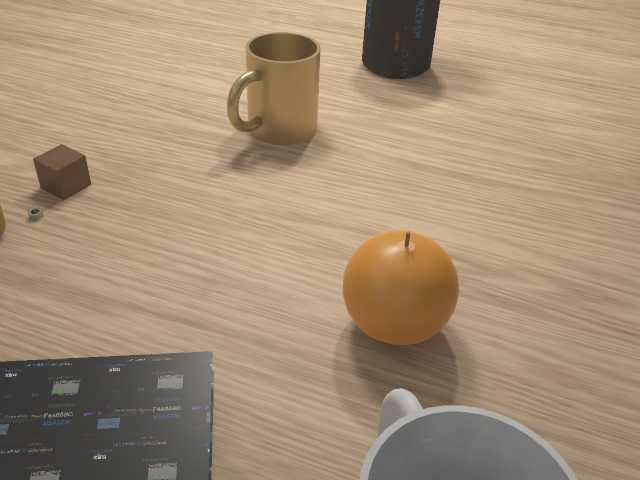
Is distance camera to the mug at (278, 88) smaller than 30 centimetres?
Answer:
no
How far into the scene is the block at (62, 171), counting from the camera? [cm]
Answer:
53.8
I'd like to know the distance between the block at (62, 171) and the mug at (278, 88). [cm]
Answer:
19.2
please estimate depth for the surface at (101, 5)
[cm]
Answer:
87.9
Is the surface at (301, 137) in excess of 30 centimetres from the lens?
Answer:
yes
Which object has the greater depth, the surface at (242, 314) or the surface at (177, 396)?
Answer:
surface at (242, 314)
